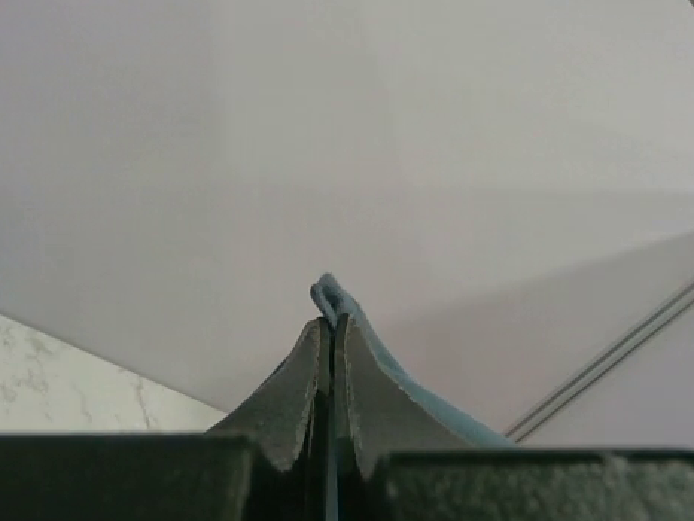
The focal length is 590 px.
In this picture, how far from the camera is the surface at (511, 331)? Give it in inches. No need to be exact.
Roughly 40 inches from the viewpoint.
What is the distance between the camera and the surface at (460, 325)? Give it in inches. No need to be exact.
39 inches or so.
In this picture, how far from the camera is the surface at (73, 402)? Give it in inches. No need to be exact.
32 inches, roughly.
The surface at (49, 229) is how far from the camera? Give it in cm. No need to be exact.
78 centimeters from the camera.
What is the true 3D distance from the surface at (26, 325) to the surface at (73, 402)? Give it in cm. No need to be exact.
Roughly 14 centimeters.
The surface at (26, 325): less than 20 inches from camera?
No
